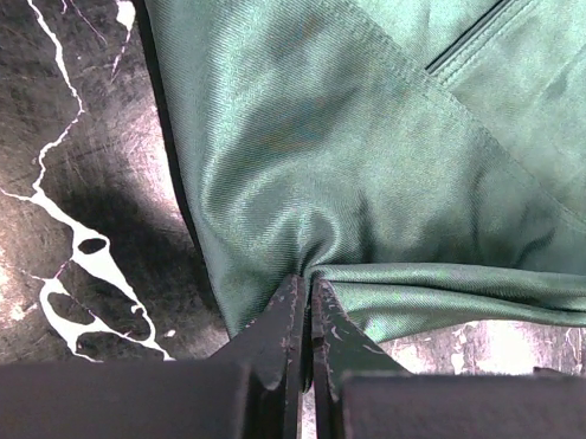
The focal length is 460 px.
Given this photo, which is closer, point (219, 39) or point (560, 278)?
point (219, 39)

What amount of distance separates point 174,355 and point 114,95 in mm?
83

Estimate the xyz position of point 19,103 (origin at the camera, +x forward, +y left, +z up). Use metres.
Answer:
(0.124, 0.071, 0.030)

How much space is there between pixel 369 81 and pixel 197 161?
0.223 ft

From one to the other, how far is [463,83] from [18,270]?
0.550 ft

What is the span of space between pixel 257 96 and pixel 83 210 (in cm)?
6.2

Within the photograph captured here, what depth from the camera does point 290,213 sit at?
0.507 ft

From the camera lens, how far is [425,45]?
0.17 metres

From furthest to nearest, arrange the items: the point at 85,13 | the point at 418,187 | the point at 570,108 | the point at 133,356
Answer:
the point at 570,108
the point at 418,187
the point at 133,356
the point at 85,13

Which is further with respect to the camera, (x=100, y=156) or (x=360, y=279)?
(x=360, y=279)

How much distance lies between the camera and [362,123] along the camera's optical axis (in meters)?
0.17

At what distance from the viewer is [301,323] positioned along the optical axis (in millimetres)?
108

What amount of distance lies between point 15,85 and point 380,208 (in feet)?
0.39

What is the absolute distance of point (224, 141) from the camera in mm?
144

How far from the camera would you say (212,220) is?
0.15 meters

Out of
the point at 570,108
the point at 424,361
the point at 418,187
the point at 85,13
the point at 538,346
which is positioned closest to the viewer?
the point at 424,361

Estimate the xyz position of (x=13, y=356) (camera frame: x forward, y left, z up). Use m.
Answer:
(0.133, 0.079, -0.039)

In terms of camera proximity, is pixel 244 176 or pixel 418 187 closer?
pixel 244 176

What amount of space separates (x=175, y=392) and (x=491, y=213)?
0.18m

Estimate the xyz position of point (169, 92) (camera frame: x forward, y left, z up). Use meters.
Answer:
(0.136, 0.035, 0.037)

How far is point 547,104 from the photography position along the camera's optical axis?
7.94 inches

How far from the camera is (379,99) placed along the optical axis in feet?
0.54

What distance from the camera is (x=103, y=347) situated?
0.470ft
